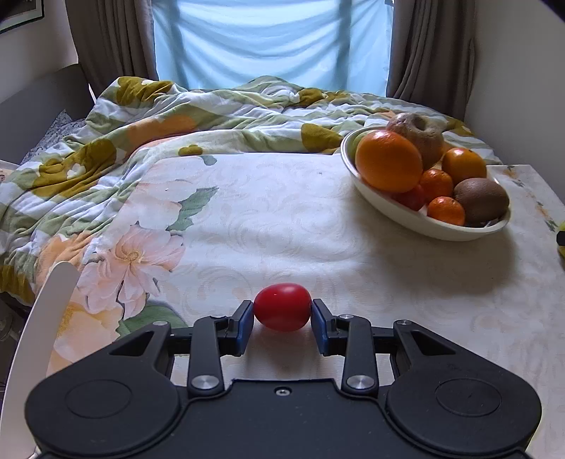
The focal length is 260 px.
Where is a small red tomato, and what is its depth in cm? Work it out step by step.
Pixel: (281, 306)
Edges: (280, 331), (283, 282)
Apparent size = sqrt((283 - 280)^2 + (331 - 282)^2) = 49 px
True size: about 2.7 cm
Depth = focal length * true size / apparent size = 260 * 2.7 / 49 = 14.3 cm
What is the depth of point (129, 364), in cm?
6.2
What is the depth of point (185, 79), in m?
1.217
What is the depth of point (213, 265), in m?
0.195
